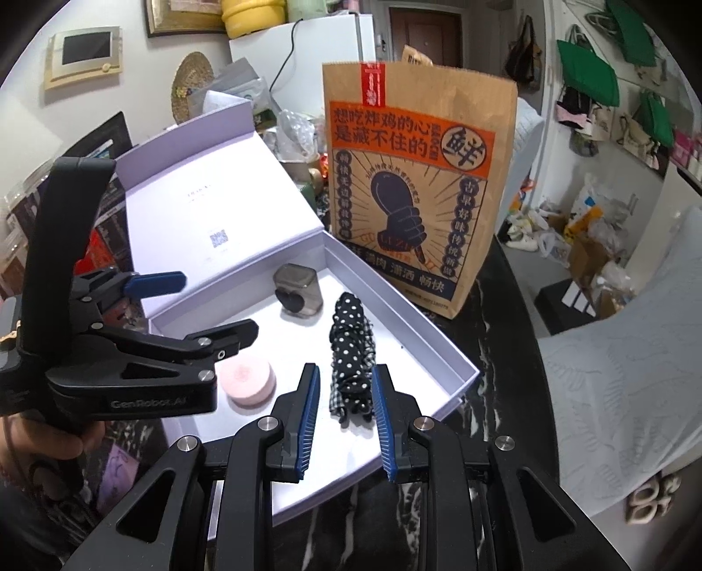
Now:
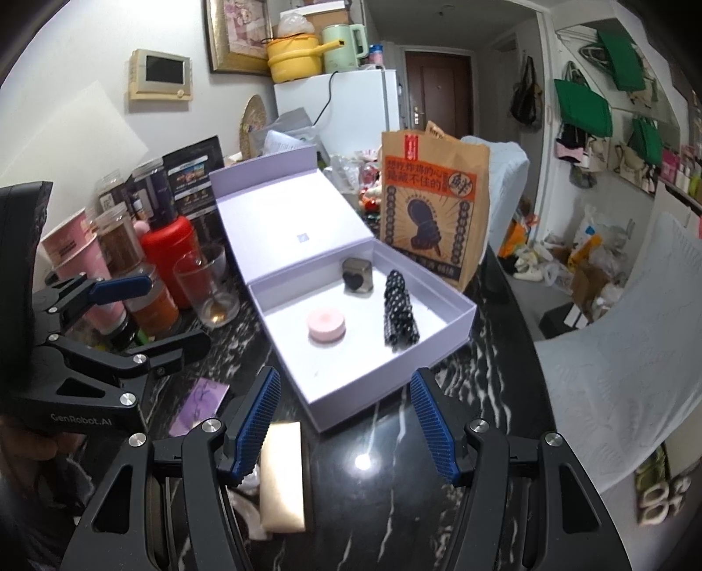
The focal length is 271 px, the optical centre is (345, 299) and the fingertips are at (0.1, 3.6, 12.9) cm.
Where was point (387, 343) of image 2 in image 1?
[333, 414]
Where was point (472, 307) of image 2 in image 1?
[476, 372]
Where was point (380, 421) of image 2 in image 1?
[319, 536]
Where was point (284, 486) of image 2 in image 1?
out of view
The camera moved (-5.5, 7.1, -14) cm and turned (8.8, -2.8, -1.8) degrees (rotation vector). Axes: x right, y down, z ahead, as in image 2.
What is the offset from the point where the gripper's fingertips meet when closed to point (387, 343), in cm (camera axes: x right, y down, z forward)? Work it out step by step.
Same point in image 1: (333, 414)
Lens distortion: small
Without the rotation = (333, 414) rotated by (-8.8, 2.8, 1.8) degrees = (341, 467)
Parallax in y = 467 - 343 = 124 px
Pixels from centre = 467 - 299 = 168 px
Depth = (focal length * move down - pixels from centre * move ahead) / parallax = (271 * 7.1 - 168 * (-14)) / 124 = (1924.1 - (-2352)) / 124 = 4276.1 / 124 = 34.5 cm
Right of the camera = (x - centre x) * depth / focal length = (387 - 345) * 34.5 / 271 = 5.3 cm
Down from the camera = (y - centre y) * depth / focal length = (343 - 299) * 34.5 / 271 = 5.6 cm
From the fingertips = (right, down, depth) - fingertips = (5.3, 5.6, 34.5) - (0.1, 3.6, 12.9) = (5.2, 2.0, 21.6) cm
Would the fingertips close on that exact spot? no
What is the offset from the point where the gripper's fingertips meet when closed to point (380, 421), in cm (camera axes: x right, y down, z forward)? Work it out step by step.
Same point in image 1: (319, 536)
Lens distortion: too large to triangulate
Depth by eye: about 26.0 cm
Right of the camera: about 3.6 cm
Down from the camera: about 12.7 cm
From the fingertips = (right, down, depth) - fingertips = (3.6, 12.7, 26.0) - (0.1, 3.6, 12.9) = (3.5, 9.1, 13.1) cm
Would the fingertips close on that exact spot? no
